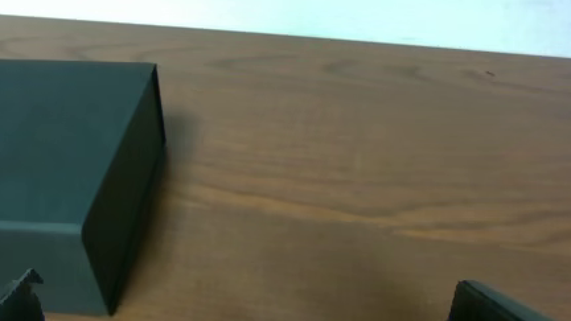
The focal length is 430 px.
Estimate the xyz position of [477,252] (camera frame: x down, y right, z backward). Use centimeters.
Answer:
(6.5, 13.3, -31.4)

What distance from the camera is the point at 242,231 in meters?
0.312

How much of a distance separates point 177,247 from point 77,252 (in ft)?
0.302

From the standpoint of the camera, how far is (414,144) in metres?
0.412

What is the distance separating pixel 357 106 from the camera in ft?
1.507

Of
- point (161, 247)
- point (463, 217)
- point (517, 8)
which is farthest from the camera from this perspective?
point (517, 8)

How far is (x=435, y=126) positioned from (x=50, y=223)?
35.9cm

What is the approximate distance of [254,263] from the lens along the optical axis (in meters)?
0.291

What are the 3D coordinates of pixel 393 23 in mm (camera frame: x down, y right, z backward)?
(-180, 139, -577)

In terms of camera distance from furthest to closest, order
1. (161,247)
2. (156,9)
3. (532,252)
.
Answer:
1. (156,9)
2. (532,252)
3. (161,247)

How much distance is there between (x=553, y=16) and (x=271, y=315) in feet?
1.708

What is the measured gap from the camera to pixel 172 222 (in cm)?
31.4

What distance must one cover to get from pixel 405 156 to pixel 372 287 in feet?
0.491

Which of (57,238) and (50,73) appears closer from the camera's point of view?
(57,238)

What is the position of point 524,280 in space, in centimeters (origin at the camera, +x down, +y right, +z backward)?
(7.9, 15.6, -29.7)

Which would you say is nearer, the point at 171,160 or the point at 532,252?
the point at 532,252

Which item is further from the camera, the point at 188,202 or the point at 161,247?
the point at 188,202

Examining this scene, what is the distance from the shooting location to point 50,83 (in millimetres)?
302

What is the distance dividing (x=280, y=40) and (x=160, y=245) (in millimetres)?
370

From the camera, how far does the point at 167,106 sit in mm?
438

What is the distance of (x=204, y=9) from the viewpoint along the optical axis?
1.932 feet

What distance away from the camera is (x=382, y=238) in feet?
1.045

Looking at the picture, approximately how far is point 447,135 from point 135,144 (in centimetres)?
29.3
